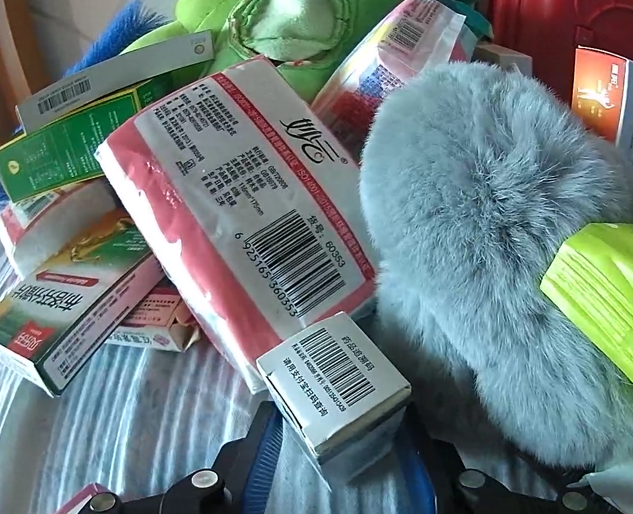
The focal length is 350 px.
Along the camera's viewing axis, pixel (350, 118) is 14.8 centimetres out.
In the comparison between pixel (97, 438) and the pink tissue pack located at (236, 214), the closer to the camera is the pink tissue pack located at (236, 214).
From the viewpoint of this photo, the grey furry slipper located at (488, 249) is 6.4 centimetres away.
